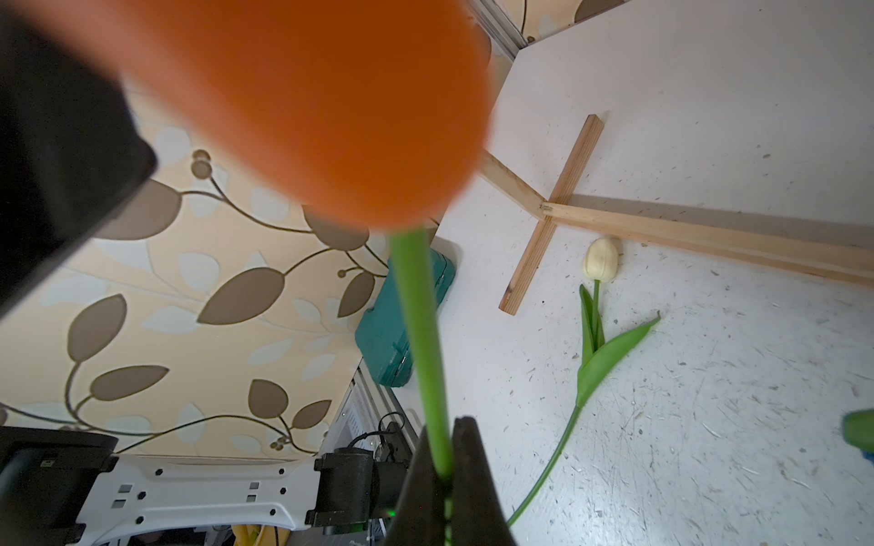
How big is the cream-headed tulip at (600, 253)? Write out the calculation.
Physical size ≈ 4.2 cm
Opposite edges: (599, 280), (602, 238)
Size in pixels = √((602 - 599)² + (280 - 238)²) = 42 px
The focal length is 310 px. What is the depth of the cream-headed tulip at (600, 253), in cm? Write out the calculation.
Depth = focal length · physical size / size in pixels = 310 · 4.2 / 42 = 31.0 cm
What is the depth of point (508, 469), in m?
0.349
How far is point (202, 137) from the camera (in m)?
0.469
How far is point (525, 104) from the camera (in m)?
0.558
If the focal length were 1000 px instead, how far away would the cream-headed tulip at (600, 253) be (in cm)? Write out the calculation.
Depth = focal length · physical size / size in pixels = 1000 · 4.2 / 42 = 100.0 cm
